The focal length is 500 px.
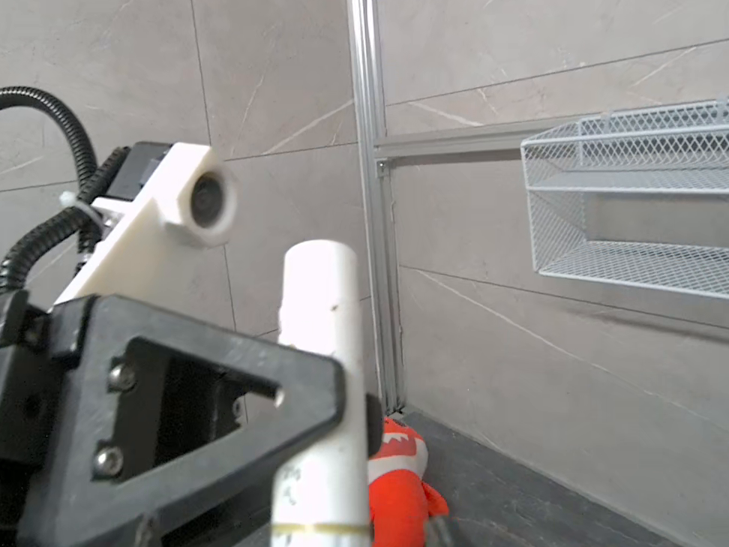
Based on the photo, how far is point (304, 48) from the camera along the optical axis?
0.762 m

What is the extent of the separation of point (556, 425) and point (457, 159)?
36.4 cm

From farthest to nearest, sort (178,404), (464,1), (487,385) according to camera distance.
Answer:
(487,385)
(464,1)
(178,404)

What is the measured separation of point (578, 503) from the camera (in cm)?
66.2

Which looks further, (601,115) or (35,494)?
(601,115)

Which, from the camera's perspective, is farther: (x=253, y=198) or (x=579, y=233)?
(x=253, y=198)

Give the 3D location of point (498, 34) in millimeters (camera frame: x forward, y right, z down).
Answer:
(662, 166, -287)

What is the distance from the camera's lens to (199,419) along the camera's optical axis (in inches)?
6.73

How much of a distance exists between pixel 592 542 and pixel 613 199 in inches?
13.92

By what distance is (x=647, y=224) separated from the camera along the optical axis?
584 mm

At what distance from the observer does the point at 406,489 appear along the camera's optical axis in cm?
59.4

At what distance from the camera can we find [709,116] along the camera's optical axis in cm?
49.4

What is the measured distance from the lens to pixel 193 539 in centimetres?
15.1

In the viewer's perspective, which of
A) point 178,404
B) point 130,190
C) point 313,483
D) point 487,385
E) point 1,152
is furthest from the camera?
point 487,385

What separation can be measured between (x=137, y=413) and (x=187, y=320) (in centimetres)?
2.8

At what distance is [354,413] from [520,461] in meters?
0.696

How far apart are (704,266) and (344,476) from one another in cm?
47.3

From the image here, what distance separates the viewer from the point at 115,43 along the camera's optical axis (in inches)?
23.01

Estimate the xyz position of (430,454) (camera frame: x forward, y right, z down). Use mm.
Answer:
(766, 89, 244)

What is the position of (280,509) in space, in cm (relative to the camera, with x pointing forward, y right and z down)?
(12.5, -2.2, 5.4)

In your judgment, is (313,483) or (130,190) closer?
(313,483)

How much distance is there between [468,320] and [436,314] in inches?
2.52

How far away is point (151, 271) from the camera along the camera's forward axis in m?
0.189
